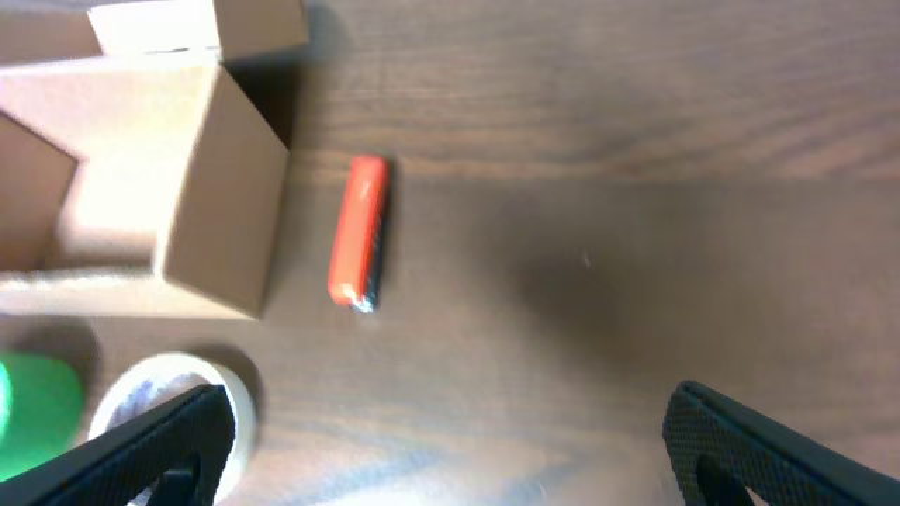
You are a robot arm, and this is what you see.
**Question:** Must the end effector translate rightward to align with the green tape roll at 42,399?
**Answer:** No

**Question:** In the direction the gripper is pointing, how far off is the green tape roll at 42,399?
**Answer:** 141 mm

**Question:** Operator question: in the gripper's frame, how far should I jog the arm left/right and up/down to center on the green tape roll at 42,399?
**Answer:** Left by 249 mm, then down by 128 mm

